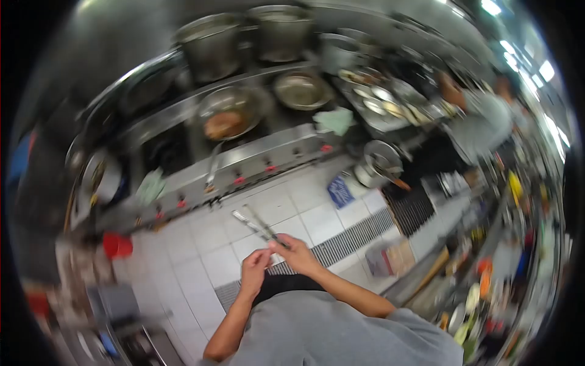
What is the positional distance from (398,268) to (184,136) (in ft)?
5.30

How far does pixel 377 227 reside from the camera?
5.193ft

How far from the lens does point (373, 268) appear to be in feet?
4.51

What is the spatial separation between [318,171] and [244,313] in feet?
4.29

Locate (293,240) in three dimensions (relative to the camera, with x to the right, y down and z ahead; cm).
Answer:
(0.3, 12.4, 45.7)

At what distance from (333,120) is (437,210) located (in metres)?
1.66

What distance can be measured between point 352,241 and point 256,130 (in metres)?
1.18

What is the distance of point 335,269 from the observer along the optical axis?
141.3 cm

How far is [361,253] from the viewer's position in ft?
4.72

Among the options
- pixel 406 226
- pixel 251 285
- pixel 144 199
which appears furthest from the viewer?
pixel 406 226

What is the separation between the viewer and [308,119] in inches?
35.40

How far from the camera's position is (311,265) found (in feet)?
1.32

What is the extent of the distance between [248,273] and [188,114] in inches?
34.60

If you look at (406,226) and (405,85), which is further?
(406,226)

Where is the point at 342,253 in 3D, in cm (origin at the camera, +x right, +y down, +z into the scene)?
(41.9, 50.8, 144.5)

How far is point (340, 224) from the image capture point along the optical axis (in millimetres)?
1541

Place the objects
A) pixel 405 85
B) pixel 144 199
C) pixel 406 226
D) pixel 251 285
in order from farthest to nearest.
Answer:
pixel 406 226, pixel 405 85, pixel 144 199, pixel 251 285

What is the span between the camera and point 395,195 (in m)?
1.70

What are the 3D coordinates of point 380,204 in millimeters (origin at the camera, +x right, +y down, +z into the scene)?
(850, 125, 1656)

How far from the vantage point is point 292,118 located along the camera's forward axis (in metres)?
0.89

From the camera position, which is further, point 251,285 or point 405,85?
point 405,85

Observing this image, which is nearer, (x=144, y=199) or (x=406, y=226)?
(x=144, y=199)

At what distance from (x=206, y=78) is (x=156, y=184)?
612 millimetres
